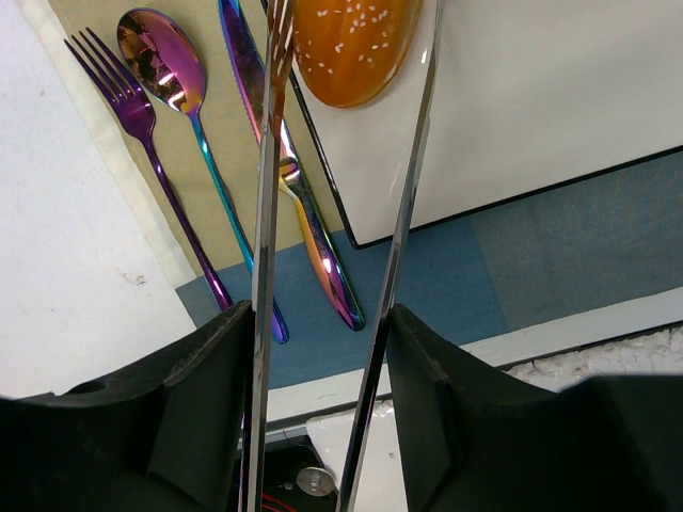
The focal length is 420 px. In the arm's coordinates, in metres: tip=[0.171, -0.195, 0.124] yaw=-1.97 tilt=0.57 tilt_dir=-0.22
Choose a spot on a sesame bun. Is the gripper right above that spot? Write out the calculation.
Sesame bun: at (352, 48)
Spot straight below the gripper: (346, 242)
Offset right in the picture ≈ 0.006 m
Offset up in the picture ≈ 0.091 m
Picture right, in the arm's axes = (cos(yaw), sin(yaw)) = (cos(-1.97), sin(-1.97)) = (-0.389, -0.921)
Picture up, in the arm's axes = (-sin(yaw), cos(yaw)) = (0.921, -0.389)
Move = offset right × picture right + offset up × picture up = 0.006 × (-0.389, -0.921) + 0.091 × (0.921, -0.389) = (0.081, -0.041) m
Target = tip + move = (0.171, -0.195) + (0.081, -0.041) = (0.252, -0.236) m
Distance to move = √(0.081² + (-0.041)²) = 0.091 m
Lined up (within 0.02 m)? 0.091 ≥ 0.02, so no
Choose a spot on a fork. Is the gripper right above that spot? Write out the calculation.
Fork: at (128, 107)
Spot straight below the gripper: (346, 242)
Offset right in the picture ≈ -0.132 m
Offset up in the picture ≈ 0.073 m
Picture right, in the arm's axes = (cos(yaw), sin(yaw)) = (cos(-1.97), sin(-1.97)) = (-0.389, -0.921)
Picture up, in the arm's axes = (-sin(yaw), cos(yaw)) = (0.921, -0.389)
Move = offset right × picture right + offset up × picture up = -0.132 × (-0.389, -0.921) + 0.073 × (0.921, -0.389) = (0.119, 0.093) m
Target = tip + move = (0.171, -0.195) + (0.119, 0.093) = (0.290, -0.102) m
Distance to move = √(0.119² + 0.093²) = 0.151 m
Lined up (within 0.02 m)? 0.151 ≥ 0.02, so no
